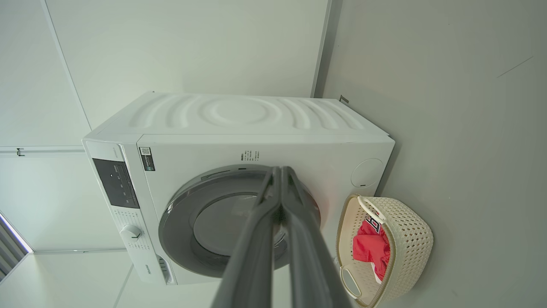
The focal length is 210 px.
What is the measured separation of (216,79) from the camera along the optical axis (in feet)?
2.981

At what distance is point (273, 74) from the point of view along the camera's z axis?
93.6 centimetres

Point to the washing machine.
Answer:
(239, 128)

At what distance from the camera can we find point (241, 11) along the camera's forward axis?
781mm

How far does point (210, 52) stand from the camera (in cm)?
84.3

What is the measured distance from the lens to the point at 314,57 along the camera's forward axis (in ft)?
3.026

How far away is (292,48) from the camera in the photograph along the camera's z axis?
0.890 metres

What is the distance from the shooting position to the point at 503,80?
0.281 m

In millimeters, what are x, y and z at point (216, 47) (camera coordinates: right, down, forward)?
(-230, -504, 840)

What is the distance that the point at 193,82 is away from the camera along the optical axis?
2.922 ft
